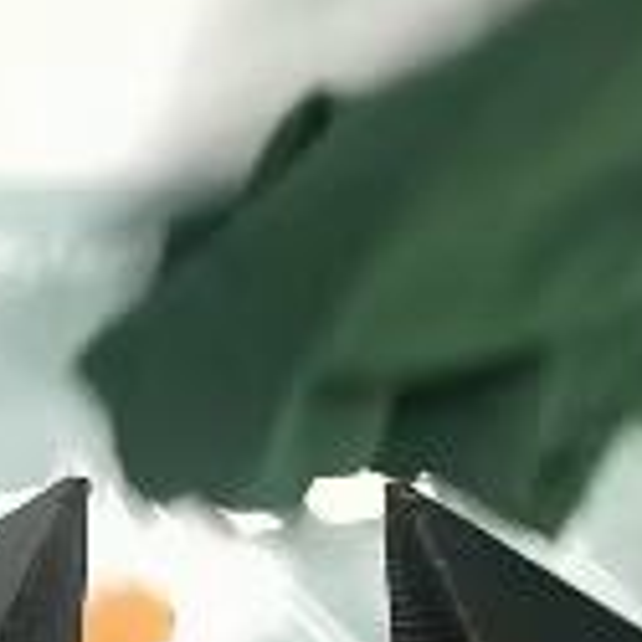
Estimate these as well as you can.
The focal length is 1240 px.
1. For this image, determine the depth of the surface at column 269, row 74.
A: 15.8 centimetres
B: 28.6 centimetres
B
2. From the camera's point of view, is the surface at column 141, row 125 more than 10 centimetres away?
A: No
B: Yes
B
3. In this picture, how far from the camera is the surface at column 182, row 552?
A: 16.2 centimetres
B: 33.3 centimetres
B
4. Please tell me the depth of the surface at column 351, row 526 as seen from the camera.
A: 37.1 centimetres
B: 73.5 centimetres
A
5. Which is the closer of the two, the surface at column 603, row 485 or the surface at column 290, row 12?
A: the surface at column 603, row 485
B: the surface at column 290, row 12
B
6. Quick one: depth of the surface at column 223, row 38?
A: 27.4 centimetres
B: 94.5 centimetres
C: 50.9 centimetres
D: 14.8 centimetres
A
